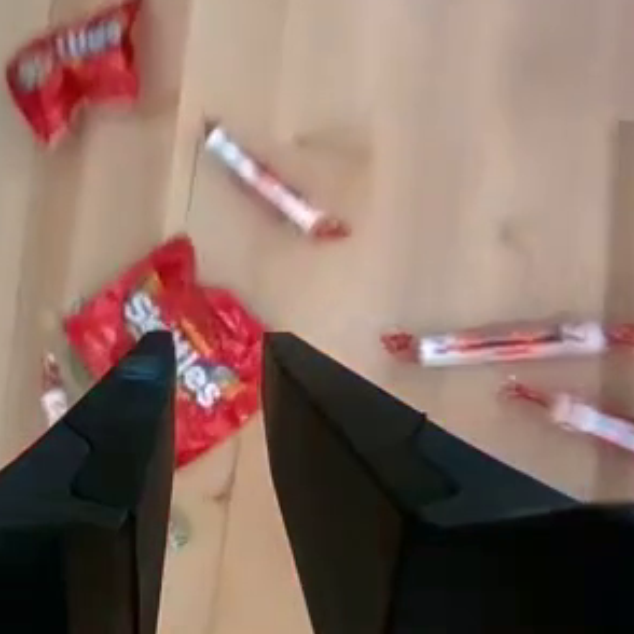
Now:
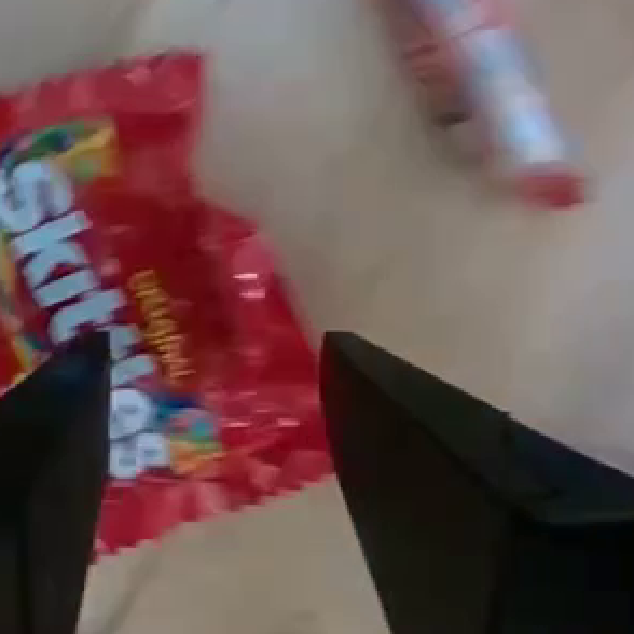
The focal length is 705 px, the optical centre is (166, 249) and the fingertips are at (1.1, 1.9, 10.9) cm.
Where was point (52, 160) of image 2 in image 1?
[141, 292]
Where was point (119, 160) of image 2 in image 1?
[163, 284]
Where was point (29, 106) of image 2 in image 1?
[129, 276]
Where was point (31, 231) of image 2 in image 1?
[143, 320]
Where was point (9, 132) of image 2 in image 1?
[125, 288]
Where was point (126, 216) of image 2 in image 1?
[172, 303]
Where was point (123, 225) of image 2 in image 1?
[173, 306]
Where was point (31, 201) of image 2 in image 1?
[140, 310]
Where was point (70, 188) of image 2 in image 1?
[150, 300]
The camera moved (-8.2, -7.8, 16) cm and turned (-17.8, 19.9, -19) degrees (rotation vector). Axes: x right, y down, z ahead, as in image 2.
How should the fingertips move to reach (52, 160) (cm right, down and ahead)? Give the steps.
Match in image 1: (141, 292)
Lens distortion: small
Corrected for the turn = (141, 292) rotated by (17.8, -19.9, 19) degrees = (-96, 9)
Disparity in y = 9 − 160 = -151 px
Pixels from centre = 9 − 249 = -240 px
Depth = (focal length × move down − pixels from centre × move ahead) ÷ disparity = (705 × (-7.8) − (-240) × 16) ÷ (-151) = (-5499 − (-3840)) ÷ (-151) = -1659 ÷ (-151) = 11.0 cm
Right of the camera = (x − centre x) × depth ÷ focal length = (52 − 166) × 11.0 ÷ 705 = -1.8 cm
Down from the camera = (y − centre y) × depth ÷ focal length = (160 − 249) × 11.0 ÷ 705 = -1.4 cm
Offset = (right, down, depth) − fingertips = (-1.8, -1.4, 11.0) − (1.1, 1.9, 10.9) = (-2.9, -3.3, 0.1) cm
Would closing now pinch that exact spot? no
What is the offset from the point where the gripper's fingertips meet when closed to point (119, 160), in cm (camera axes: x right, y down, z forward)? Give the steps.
Match in image 1: (163, 284)
Lens distortion: small
Corrected for the turn = (163, 284) rotated by (17.8, -19.9, 19) degrees = (-68, 10)
Disparity in x = -68 − 119 = -187 px
Pixels from centre = -68 − 166 = -234 px
Depth = (focal length × move right − pixels from centre × move ahead) ÷ disparity = (705 × (-8.2) − (-234) × 16) ÷ (-187) = (-5781 − (-3744)) ÷ (-187) = -2037 ÷ (-187) = 10.9 cm
Right of the camera = (x − centre x) × depth ÷ focal length = (119 − 166) × 10.9 ÷ 705 = -0.7 cm
Down from the camera = (y − centre y) × depth ÷ focal length = (160 − 249) × 10.9 ÷ 705 = -1.4 cm
Offset = (right, down, depth) − fingertips = (-0.7, -1.4, 10.9) − (1.1, 1.9, 10.9) = (-1.8, -3.3, 0.0) cm
Would closing now pinch that exact spot? no
